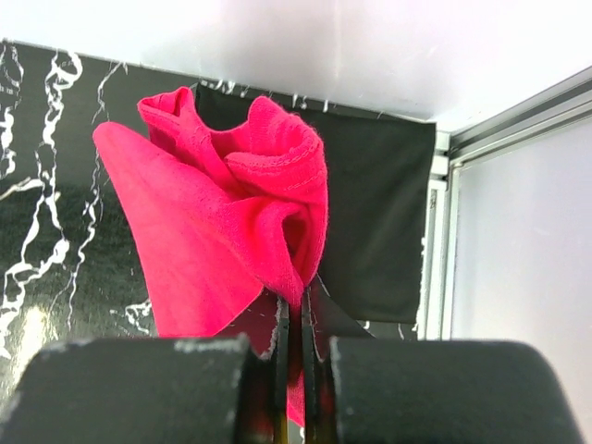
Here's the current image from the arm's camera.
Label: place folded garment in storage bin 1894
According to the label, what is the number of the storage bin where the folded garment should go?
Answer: Bin 1894
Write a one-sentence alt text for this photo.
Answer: A robot gripper holds a bright pinkish-red cloth above a dark, white-veined surface with a black cloth lying on it.
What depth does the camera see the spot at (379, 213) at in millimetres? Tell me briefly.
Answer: Estimated at 366mm.
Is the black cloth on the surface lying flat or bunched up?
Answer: Lying flat
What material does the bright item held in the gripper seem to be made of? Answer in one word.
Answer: Fabric
